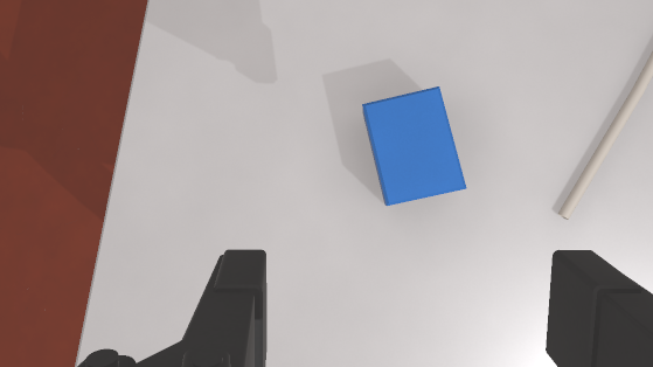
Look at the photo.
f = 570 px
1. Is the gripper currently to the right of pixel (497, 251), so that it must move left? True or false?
False.
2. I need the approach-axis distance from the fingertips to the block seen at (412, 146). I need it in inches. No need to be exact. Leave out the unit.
5
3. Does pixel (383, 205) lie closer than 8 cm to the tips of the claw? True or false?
False.
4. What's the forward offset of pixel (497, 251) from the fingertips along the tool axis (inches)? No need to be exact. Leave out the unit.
5
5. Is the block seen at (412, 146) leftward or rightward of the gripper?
right
